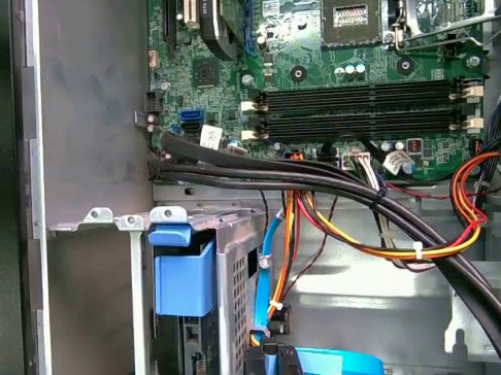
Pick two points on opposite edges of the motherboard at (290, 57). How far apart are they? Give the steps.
Actual span ≈ 24.4 cm
Endpoints: (150, 50), (483, 67)
Apparent span = √((483 - 150)² + (67 - 50)²) = 333 px
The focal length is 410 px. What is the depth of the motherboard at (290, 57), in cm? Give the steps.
Depth = focal length × actual span / apparent span = 410 × 24.4 / 333 = 30.0 cm
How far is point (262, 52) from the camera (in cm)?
30.6
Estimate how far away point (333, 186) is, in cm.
23.8
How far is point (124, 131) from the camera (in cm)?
29.6
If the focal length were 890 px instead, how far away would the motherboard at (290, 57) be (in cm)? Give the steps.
Depth = focal length × actual span / apparent span = 890 × 24.4 / 333 = 65.2 cm
